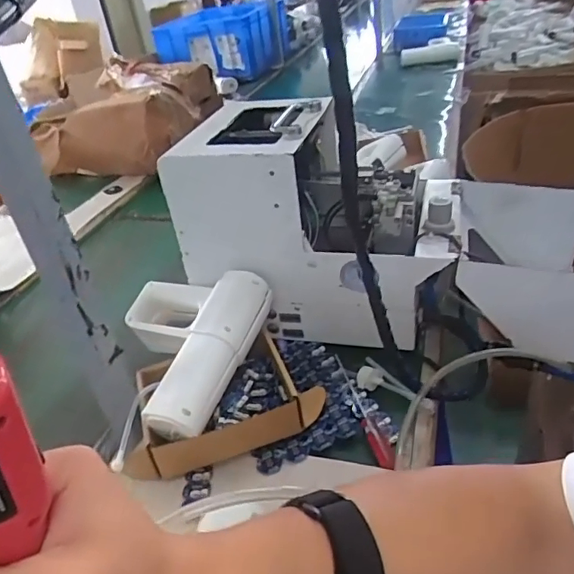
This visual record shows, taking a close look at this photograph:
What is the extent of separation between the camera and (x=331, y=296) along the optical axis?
65.7 centimetres

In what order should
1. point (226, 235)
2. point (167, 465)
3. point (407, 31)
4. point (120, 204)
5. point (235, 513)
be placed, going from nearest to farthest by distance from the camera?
point (235, 513), point (167, 465), point (226, 235), point (120, 204), point (407, 31)

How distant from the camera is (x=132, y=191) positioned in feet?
4.371

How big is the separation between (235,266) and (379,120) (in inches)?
44.77

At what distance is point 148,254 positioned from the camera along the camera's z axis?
1.068m

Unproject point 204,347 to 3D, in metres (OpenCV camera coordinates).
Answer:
(-0.092, 0.067, 0.577)

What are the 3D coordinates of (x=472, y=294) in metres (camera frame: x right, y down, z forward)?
(0.212, 0.009, 0.595)

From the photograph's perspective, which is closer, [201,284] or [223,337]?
[223,337]

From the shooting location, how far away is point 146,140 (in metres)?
1.316

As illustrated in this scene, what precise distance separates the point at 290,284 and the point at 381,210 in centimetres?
14.5

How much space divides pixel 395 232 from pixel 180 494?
0.377 m

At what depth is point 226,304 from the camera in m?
0.610

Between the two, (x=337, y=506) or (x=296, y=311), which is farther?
(x=296, y=311)

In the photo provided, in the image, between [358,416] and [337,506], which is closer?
[337,506]

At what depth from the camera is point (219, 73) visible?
2.076 metres

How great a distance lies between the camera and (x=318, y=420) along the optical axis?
592 mm

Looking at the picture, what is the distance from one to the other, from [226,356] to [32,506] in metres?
0.405

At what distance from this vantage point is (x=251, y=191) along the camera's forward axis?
1.965 feet

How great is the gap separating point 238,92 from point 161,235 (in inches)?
44.43

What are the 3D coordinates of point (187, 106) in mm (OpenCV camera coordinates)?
(-268, -485, 1403)

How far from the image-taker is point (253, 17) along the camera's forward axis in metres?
2.295

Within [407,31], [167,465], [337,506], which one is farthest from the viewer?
[407,31]

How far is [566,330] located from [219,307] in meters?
0.406
